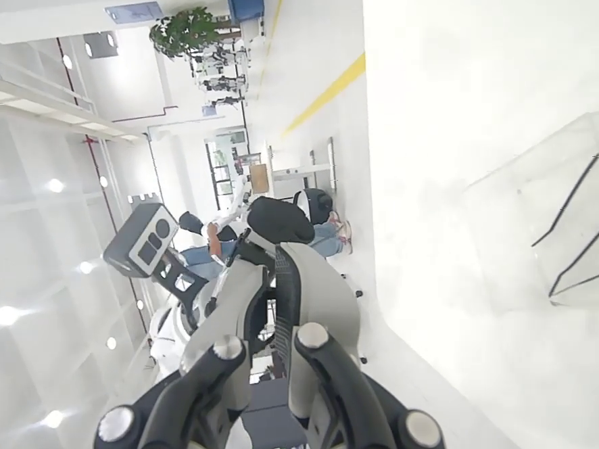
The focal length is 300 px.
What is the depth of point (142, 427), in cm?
7.1
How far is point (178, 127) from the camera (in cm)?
643.2
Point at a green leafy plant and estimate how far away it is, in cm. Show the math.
Location: (181, 34)
Endpoints: (154, 45), (217, 20)
Size in the image = √((217 − 154)² + (45 − 20)²) = 68 px
Real size ≈ 110.2 cm
Distance = focal length × real size / size in the image = 300 × 110.2 / 68 = 486.2 cm
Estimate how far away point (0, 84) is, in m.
4.272
